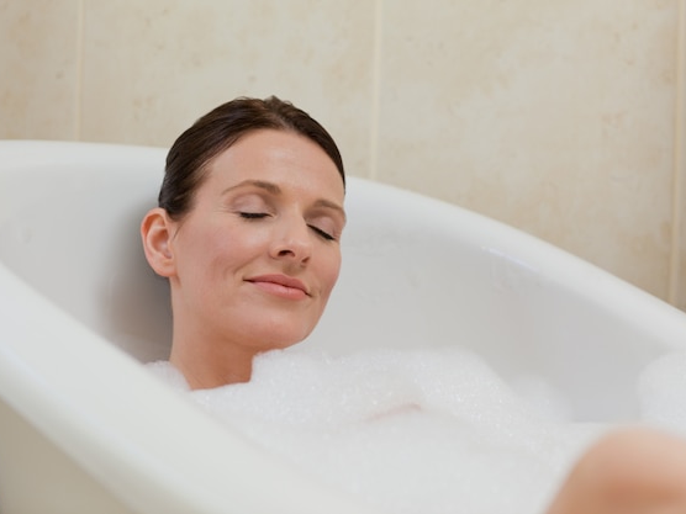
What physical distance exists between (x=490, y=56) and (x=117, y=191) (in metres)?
0.64

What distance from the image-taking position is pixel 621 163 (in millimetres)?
1396

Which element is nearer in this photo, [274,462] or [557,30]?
[274,462]

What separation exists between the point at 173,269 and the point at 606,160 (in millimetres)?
710

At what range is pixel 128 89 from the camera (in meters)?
1.49

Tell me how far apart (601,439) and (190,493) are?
21 cm

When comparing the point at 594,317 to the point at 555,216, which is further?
the point at 555,216

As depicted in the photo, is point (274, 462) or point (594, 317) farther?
point (594, 317)

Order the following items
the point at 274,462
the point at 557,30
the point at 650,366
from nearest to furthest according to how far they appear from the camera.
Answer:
1. the point at 274,462
2. the point at 650,366
3. the point at 557,30

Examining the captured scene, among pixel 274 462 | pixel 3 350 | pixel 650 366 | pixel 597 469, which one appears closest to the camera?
pixel 597 469

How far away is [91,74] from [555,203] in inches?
30.4

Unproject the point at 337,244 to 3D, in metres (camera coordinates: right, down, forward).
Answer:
(-0.01, -0.01, 1.07)

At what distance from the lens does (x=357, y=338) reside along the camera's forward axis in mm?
1206

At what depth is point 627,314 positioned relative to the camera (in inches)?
41.8

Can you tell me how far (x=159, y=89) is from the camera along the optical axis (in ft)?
4.84

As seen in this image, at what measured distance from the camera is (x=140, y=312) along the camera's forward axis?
3.60 feet

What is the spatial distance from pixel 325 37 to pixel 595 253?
54 cm

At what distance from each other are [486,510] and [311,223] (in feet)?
1.51

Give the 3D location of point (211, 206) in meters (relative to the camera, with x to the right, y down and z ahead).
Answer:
(-0.14, -0.05, 0.99)

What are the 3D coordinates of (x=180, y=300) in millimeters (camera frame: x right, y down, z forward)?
(-183, 49, 1037)

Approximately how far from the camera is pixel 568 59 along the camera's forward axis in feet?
4.61

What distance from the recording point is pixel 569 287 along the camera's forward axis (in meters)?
1.11

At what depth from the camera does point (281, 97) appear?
4.77ft
